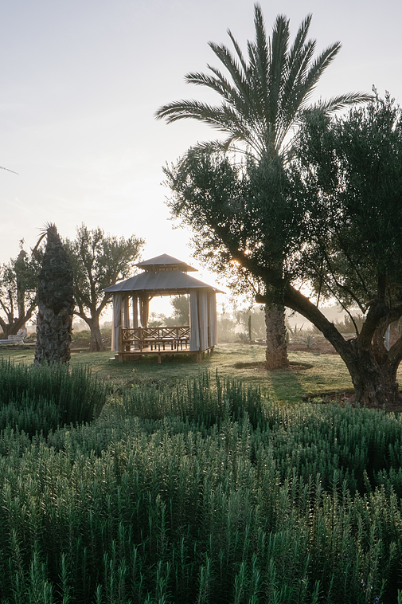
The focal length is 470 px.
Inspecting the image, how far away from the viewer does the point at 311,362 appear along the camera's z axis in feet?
54.0

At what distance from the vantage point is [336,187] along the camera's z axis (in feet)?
27.1

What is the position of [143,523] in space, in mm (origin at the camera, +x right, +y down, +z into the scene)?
(-256, 985, 2026)

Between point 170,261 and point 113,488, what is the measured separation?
60.6 feet

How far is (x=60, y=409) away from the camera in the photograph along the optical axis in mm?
6001

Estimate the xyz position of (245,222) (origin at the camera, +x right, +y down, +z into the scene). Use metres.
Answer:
(0.84, -1.48, 9.06)

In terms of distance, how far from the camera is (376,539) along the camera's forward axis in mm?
2202

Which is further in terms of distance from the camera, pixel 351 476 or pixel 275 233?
pixel 275 233

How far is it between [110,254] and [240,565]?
2706 cm

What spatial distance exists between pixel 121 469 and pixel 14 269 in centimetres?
3614

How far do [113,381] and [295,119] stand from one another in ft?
29.2

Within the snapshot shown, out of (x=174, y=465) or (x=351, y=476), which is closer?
(x=174, y=465)

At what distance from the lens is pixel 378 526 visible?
7.36 feet

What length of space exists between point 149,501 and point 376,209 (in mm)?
6903

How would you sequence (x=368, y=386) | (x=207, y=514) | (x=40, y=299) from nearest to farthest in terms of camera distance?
(x=207, y=514), (x=368, y=386), (x=40, y=299)

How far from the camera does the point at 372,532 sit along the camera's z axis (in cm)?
203

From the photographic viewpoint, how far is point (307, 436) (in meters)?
4.08

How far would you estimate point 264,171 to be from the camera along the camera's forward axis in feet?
29.5

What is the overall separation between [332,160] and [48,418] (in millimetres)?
6172

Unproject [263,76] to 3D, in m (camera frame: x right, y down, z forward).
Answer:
(1.69, -6.15, 13.43)

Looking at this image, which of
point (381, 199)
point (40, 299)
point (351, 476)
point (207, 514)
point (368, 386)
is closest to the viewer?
point (207, 514)

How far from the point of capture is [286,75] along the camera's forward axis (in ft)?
44.2

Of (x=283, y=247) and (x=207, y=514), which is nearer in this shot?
(x=207, y=514)
